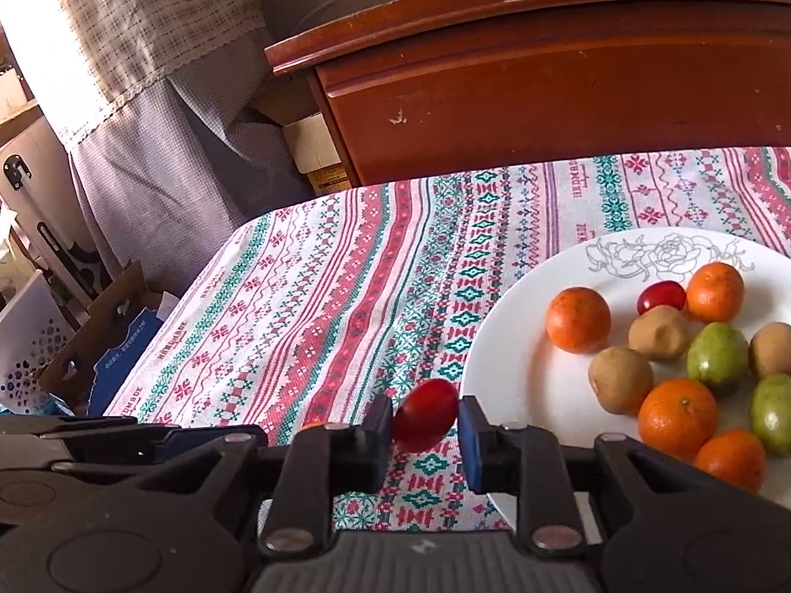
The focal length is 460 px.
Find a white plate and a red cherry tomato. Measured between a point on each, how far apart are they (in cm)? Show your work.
White plate: pixel (521, 380), depth ≈ 20.3 cm
Red cherry tomato: pixel (426, 413), depth ≈ 13.7 cm
Difference in the image plane ≈ 4.4 cm
Depth difference = 20.3 − 13.7 = 6.6 cm
Distance = √(difference in the image plane² + depth difference²) = √(4.4² + 6.6²) = 7.9 cm
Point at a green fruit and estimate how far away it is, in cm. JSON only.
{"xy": [779, 408], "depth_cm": 12.8}
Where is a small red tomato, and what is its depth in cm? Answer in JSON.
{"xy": [666, 292], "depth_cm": 19.9}
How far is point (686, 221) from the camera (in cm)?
26.1
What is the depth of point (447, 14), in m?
0.273
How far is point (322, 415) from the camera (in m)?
0.233
